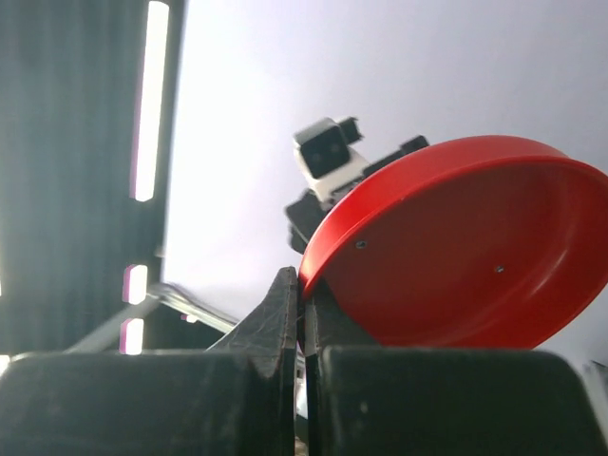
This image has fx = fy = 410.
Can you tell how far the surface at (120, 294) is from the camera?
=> About 307.3 centimeters.
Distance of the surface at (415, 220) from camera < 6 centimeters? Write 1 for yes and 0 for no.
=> 0
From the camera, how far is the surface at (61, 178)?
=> 231.9 centimeters from the camera.
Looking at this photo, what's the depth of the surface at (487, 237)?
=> It's about 15.2 centimeters away.
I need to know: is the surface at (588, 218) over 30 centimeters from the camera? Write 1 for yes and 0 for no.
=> 0
